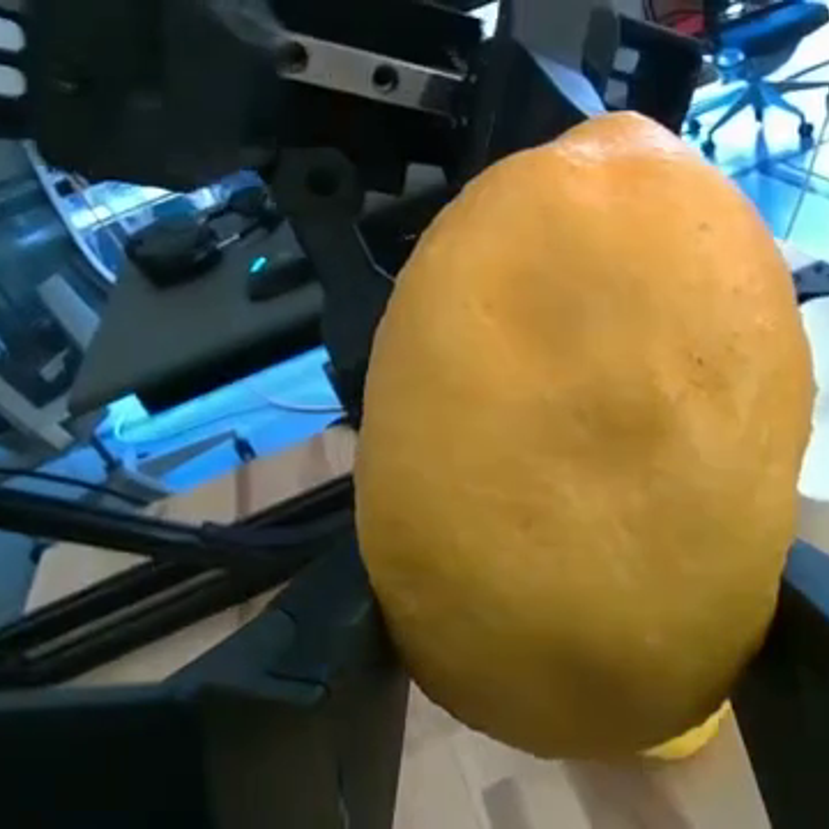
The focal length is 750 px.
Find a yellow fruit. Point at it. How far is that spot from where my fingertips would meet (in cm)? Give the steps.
Where the fingertips would meet: at (583, 544), depth ≈ 10.9 cm
Yellow fruit: at (592, 383), depth ≈ 7.1 cm
Ahead = object depth − fingertip depth = 7.1 − 10.9 = -3.8 cm
Right of the fingertips ≈ -0.3 cm
Down from the fingertips ≈ -2.2 cm
Distance = √(ahead² + right² + down²) = √((-3.8)² + (-0.3)² + (-2.2)²) = 4.4 cm
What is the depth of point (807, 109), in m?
3.463
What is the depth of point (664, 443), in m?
0.072
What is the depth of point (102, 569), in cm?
61.8
